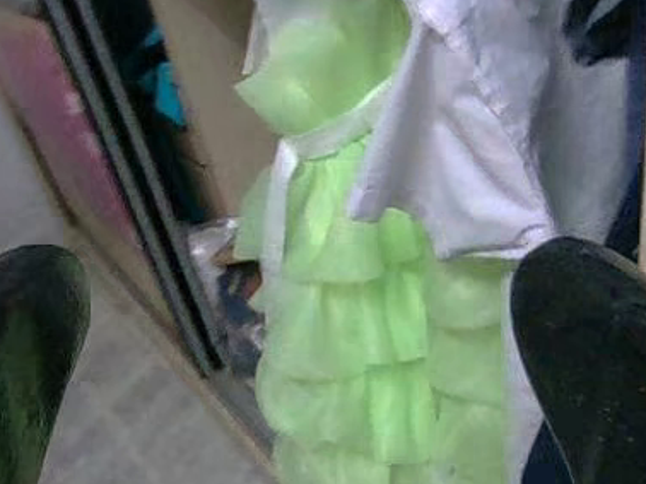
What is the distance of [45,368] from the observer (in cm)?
7.9

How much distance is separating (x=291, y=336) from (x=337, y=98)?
0.805 feet

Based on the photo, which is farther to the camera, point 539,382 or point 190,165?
point 190,165

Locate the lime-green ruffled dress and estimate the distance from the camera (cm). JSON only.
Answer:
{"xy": [366, 397], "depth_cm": 71.3}

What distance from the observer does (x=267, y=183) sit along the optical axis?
2.365ft

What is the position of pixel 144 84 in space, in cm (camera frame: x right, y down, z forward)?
(-23.9, -21.0, 92.0)

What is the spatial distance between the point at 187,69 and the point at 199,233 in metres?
0.237

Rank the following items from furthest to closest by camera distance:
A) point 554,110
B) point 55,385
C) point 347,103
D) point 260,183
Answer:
point 260,183 > point 347,103 > point 554,110 > point 55,385

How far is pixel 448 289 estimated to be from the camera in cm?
62.2

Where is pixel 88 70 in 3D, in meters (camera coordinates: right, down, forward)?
(-0.295, -0.215, 0.858)

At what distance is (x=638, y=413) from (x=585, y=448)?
1.4 cm

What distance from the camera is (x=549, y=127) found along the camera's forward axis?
414 millimetres

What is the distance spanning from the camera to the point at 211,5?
84.8 centimetres

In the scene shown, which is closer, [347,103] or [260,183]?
[347,103]

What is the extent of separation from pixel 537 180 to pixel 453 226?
0.115m

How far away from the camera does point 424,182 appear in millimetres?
510

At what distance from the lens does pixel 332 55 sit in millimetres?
594

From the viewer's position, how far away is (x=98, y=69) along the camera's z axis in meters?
0.862
